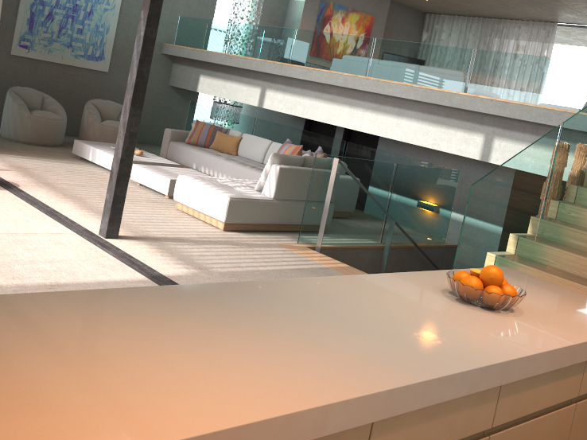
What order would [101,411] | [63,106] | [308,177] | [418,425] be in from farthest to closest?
1. [63,106]
2. [308,177]
3. [418,425]
4. [101,411]

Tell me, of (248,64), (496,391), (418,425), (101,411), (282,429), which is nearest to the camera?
(101,411)

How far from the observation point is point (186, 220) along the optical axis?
298 inches

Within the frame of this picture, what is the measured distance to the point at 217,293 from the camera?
226 centimetres

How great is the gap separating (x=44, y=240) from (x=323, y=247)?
294 centimetres

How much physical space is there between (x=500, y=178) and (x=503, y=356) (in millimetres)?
3943

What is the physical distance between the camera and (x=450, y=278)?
277 cm

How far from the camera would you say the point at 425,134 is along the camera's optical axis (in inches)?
357

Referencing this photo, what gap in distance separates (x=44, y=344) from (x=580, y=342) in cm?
181

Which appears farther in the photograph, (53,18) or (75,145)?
(53,18)

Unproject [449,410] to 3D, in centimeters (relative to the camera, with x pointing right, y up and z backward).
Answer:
(44, -54, -204)

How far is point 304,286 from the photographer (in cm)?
253

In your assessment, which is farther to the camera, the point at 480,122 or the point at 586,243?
the point at 480,122

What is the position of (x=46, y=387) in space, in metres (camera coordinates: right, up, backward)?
(-0.48, -0.33, -1.46)

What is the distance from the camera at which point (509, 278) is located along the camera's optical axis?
3.37 metres

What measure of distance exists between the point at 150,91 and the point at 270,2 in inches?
132

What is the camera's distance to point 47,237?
235 inches

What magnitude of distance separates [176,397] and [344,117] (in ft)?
29.1

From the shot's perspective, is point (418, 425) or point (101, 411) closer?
point (101, 411)

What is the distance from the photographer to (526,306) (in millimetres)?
2888

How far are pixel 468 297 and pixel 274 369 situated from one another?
1.19 meters

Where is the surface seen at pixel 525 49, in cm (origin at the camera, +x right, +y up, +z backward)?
(538, 393, -1576)

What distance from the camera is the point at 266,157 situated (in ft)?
34.9
